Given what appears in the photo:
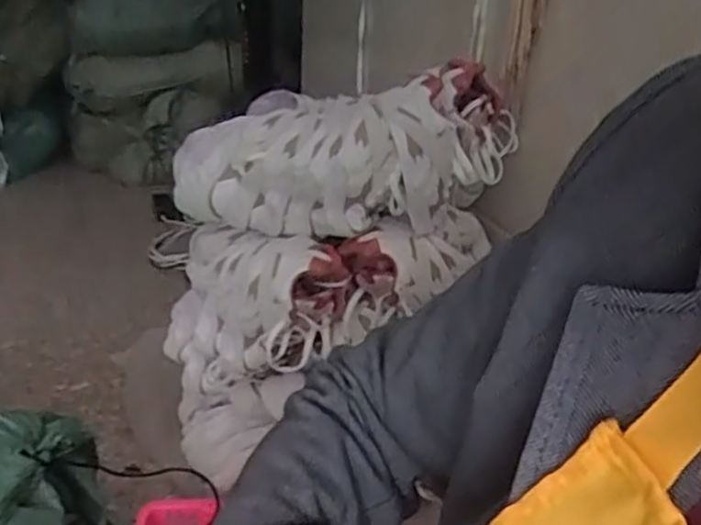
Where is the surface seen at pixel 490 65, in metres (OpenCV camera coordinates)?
(0.153, -0.215, 0.754)

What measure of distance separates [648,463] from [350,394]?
0.653 feet

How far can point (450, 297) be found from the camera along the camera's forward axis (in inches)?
13.65

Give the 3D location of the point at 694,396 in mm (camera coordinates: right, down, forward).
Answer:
(101, 39, 202)

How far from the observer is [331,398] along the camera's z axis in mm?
385

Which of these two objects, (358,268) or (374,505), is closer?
(374,505)

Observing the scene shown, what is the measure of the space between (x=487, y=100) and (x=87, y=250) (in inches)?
29.12

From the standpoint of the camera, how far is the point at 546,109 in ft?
2.63

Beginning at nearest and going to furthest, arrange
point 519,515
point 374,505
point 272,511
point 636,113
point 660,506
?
point 660,506, point 519,515, point 636,113, point 272,511, point 374,505

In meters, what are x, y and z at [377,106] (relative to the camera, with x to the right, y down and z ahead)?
(0.027, -0.154, 0.680)

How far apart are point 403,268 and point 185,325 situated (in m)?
0.34

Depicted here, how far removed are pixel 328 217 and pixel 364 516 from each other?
16.92 inches

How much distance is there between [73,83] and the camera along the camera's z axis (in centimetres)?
83.0

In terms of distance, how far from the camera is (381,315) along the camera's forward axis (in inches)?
32.11

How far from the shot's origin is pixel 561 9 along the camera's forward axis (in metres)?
0.76

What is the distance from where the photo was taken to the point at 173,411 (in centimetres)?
100.8

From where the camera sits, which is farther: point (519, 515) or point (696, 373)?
point (519, 515)

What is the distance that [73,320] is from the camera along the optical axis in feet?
3.61

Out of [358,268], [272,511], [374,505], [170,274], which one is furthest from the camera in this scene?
[170,274]

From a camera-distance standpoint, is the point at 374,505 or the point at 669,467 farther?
the point at 374,505

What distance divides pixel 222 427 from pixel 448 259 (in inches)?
15.31

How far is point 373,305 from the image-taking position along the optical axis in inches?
32.67

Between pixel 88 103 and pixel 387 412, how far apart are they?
0.69 metres
